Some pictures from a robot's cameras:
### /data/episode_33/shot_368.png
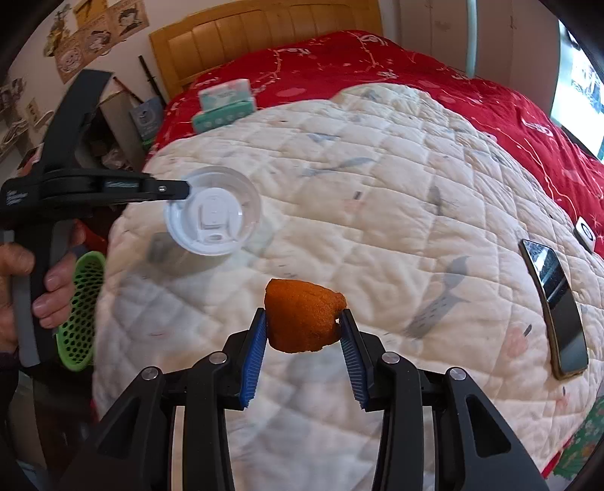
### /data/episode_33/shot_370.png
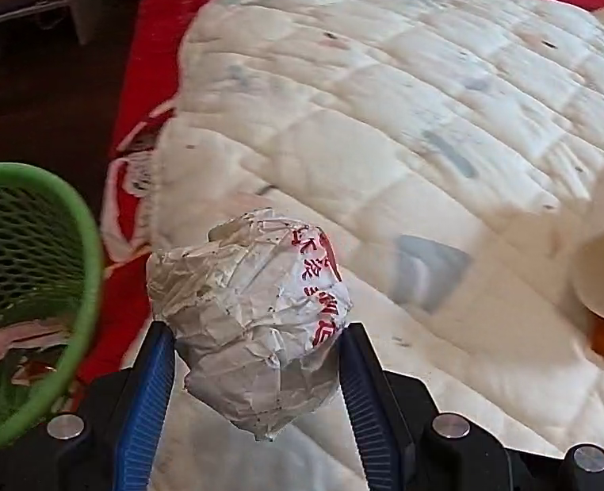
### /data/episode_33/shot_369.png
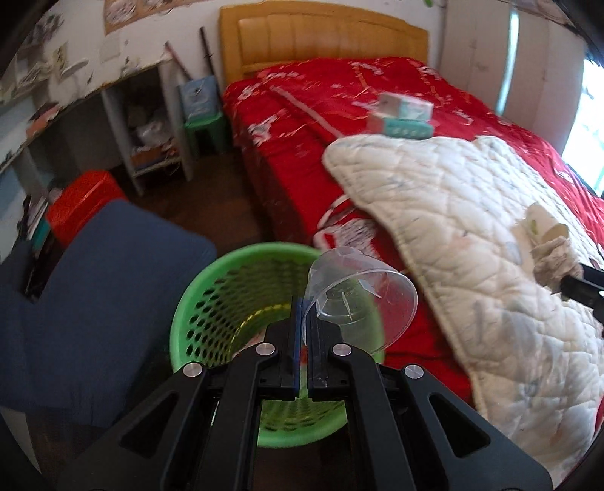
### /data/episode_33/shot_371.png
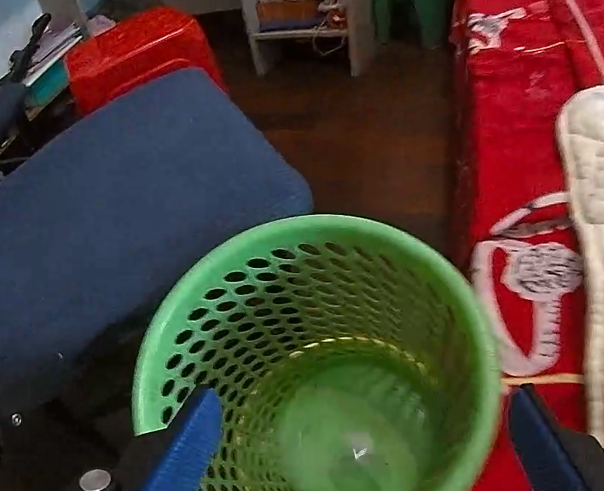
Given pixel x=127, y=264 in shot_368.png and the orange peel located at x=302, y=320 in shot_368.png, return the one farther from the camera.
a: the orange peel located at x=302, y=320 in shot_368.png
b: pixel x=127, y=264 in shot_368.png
b
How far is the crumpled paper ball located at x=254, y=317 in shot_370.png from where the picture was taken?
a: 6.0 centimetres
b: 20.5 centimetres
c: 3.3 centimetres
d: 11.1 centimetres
d
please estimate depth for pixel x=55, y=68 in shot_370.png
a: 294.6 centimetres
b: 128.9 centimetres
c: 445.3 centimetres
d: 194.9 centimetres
b
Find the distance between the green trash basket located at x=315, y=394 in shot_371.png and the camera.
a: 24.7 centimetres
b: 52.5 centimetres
b
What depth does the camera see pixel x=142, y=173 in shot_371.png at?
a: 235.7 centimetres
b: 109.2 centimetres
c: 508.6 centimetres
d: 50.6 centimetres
d
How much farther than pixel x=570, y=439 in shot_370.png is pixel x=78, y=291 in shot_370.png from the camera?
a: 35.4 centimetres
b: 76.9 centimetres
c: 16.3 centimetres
a
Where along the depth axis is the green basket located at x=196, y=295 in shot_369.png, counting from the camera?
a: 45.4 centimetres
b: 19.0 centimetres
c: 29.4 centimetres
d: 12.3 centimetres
c
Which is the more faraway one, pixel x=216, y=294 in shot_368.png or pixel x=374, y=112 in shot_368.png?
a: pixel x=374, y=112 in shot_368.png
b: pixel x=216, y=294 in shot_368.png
a
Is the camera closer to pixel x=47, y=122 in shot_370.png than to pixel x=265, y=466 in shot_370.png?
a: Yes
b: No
b
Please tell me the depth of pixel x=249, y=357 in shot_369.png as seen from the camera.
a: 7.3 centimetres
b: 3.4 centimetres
a
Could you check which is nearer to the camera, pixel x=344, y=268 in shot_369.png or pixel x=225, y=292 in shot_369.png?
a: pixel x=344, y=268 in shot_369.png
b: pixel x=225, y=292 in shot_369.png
a
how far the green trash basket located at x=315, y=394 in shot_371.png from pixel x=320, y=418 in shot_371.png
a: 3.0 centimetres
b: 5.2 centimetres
a
